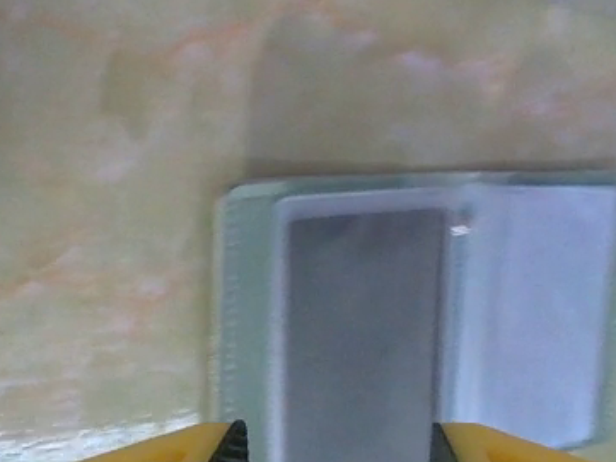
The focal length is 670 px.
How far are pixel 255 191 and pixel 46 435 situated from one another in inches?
2.99

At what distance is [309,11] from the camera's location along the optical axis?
0.569 feet

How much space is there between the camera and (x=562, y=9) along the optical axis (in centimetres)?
21.6

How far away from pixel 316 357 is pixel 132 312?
5.1 cm

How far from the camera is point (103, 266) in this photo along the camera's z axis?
160mm

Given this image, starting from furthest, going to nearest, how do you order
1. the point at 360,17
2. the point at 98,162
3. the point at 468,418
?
the point at 468,418
the point at 360,17
the point at 98,162

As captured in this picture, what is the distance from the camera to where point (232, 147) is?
0.560 ft

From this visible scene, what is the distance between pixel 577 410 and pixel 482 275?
0.246 feet

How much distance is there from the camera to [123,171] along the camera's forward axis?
158mm

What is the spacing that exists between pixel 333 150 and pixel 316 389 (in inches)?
2.59

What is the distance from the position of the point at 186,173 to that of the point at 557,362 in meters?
0.146

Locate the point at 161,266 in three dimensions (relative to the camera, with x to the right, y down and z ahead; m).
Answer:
(-0.036, 0.009, 0.167)

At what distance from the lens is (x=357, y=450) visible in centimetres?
19.5

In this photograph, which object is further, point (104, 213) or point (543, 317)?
point (543, 317)

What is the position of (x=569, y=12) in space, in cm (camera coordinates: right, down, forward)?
(8.7, -7.3, 21.8)

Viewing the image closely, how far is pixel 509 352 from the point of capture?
21.8 centimetres

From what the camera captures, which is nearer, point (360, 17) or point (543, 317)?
point (360, 17)

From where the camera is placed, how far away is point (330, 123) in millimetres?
182

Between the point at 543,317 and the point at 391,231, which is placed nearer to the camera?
the point at 391,231

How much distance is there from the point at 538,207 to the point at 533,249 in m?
0.014

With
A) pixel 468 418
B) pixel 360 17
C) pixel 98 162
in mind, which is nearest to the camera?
pixel 98 162

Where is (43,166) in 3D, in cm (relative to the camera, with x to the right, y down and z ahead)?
(-5.9, -1.4, 15.0)

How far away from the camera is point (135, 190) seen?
160 mm
